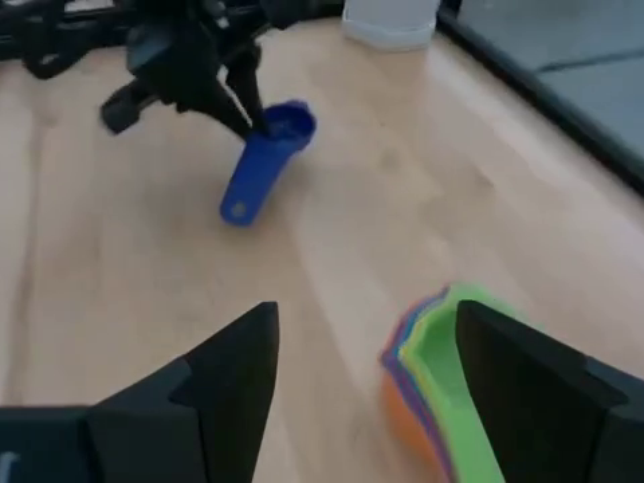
farthest of the handle located at (243, 195) and the point at (537, 137) = point at (537, 137)
range delta the point at (570, 251) minus the point at (267, 333) (centimetres) = 24.2
the point at (250, 130) depth (centimetres) = 35.2
